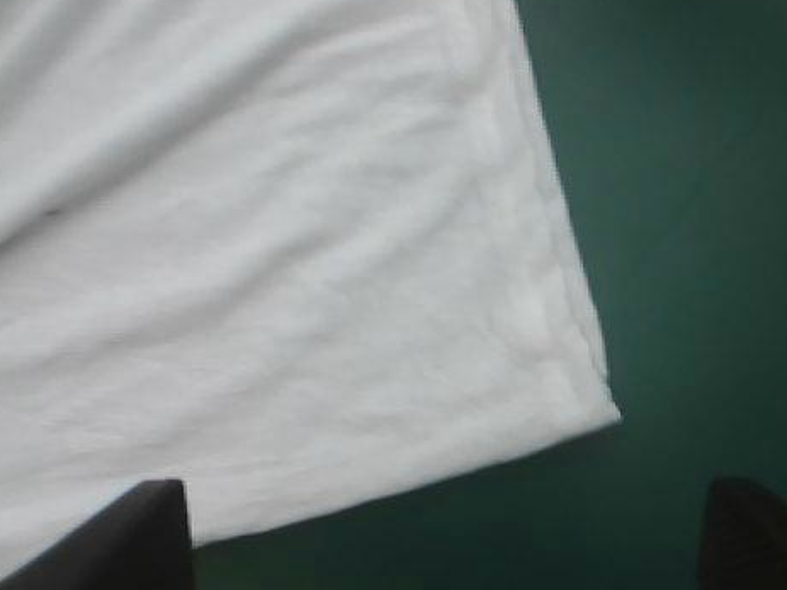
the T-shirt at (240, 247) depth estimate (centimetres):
28.2
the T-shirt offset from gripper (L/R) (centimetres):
left by 6.8
